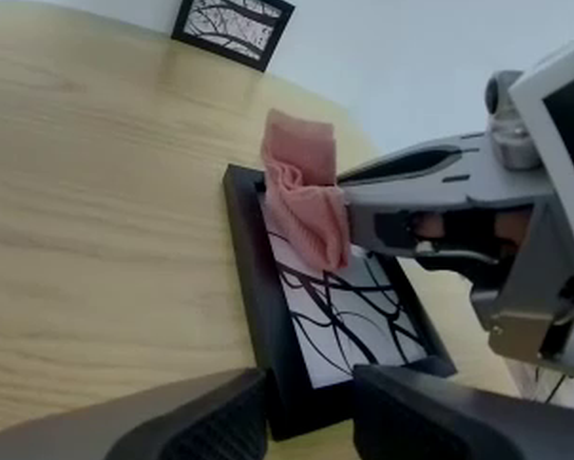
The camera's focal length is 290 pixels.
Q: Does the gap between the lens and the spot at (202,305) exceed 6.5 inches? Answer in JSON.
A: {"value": false}
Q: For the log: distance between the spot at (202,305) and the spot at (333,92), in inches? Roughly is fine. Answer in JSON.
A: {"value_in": 18}
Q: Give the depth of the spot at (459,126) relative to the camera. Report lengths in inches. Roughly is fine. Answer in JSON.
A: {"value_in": 21}
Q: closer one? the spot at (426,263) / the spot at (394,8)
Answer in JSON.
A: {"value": "spot at (426,263)"}
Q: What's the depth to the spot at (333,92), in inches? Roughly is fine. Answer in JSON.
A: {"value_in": 18}
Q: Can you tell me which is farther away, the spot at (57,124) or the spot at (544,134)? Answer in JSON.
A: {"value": "spot at (57,124)"}
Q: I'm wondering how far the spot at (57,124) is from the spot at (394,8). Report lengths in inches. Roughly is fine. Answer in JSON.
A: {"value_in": 18}
